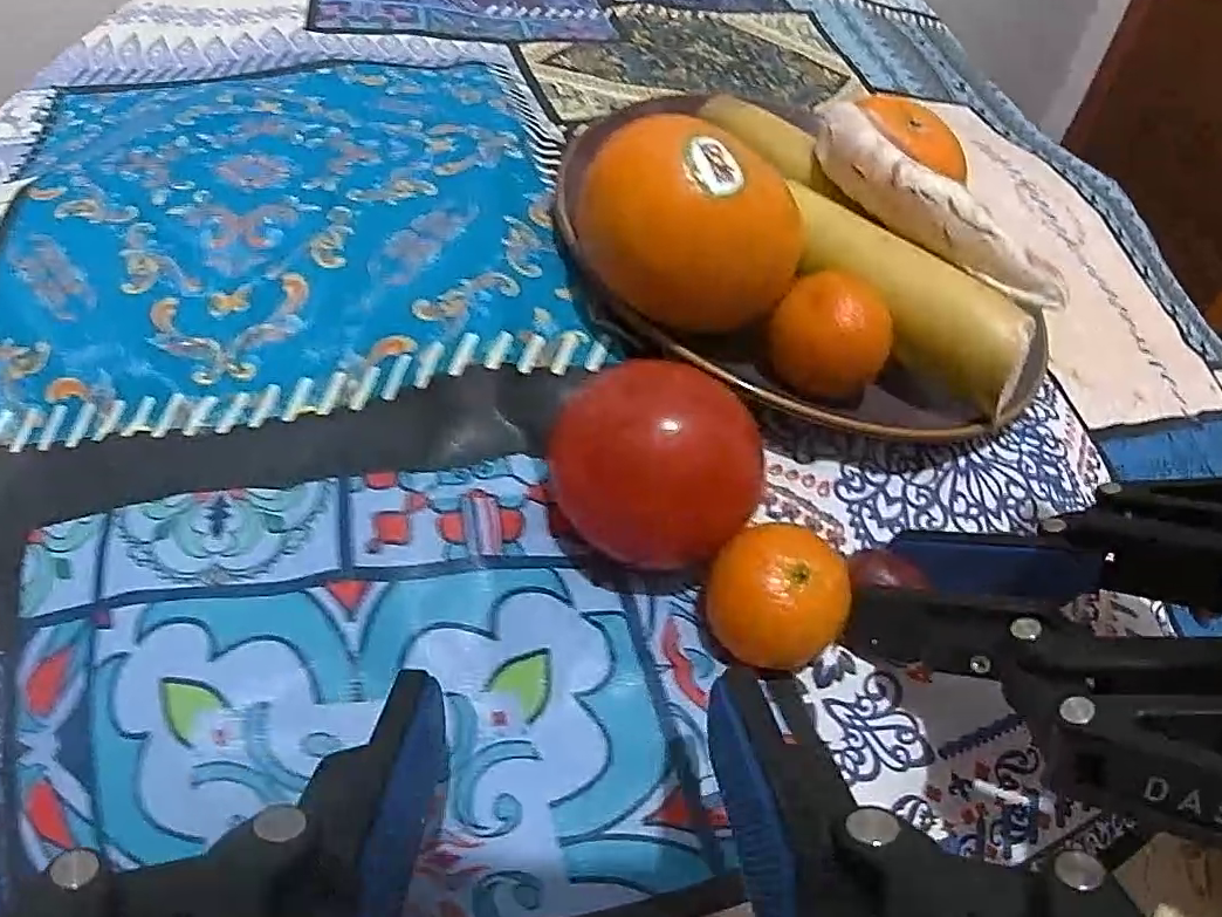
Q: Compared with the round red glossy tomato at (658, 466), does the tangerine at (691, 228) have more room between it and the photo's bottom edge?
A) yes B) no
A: A)
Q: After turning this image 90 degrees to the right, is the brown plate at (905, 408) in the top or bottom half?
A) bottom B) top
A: A)
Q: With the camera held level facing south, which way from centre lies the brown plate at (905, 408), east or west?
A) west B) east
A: A)
